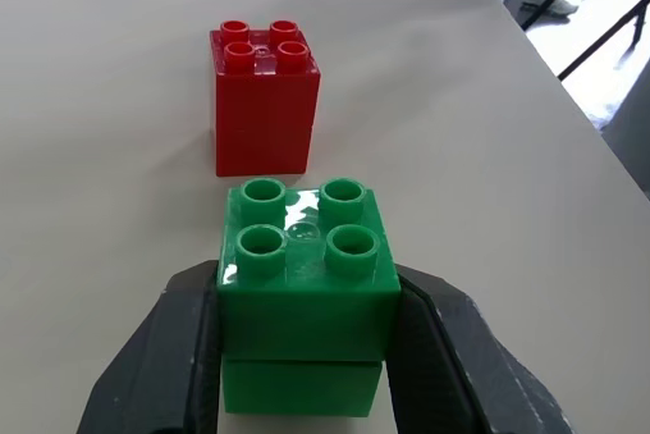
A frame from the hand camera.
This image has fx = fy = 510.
Check whether the green cube measures more than 1.6 cm from side to side.

Yes

From the camera, how far is the green cube?

About 8.6 cm

